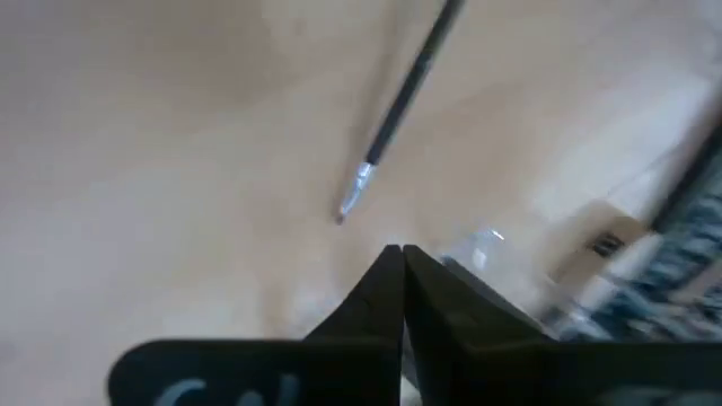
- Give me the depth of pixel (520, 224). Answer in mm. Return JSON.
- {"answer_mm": 396}
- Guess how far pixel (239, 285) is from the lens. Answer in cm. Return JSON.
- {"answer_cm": 21.5}
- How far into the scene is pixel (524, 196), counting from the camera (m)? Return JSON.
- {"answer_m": 0.357}
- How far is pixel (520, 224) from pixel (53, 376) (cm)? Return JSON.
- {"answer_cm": 39.5}
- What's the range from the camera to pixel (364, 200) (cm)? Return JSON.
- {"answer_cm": 22.9}
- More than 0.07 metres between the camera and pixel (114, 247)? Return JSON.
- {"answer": true}
